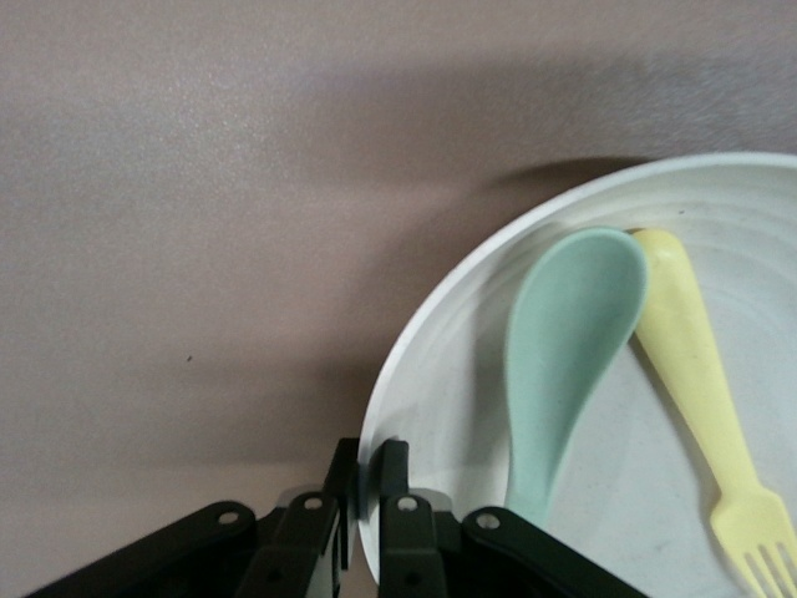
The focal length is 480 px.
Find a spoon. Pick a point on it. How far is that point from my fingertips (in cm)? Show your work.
Where the fingertips would meet: pixel (372, 486), depth ≈ 16.4 cm
Spoon: pixel (577, 308), depth ≈ 14.5 cm
Forward = object depth - fingertip depth = 14.5 - 16.4 = -1.9 cm
Right of the fingertips ≈ 6.3 cm
Down from the fingertips ≈ -6.1 cm
Distance = √(forward² + right² + down²) = √((-1.9)² + 6.3² + (-6.1)²) = 9.0 cm
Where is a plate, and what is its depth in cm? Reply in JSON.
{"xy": [635, 492], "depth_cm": 18.1}
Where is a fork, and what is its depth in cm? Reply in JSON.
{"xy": [751, 523], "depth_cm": 17.9}
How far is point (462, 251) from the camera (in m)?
0.15
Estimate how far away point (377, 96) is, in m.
0.14
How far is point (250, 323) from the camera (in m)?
0.16
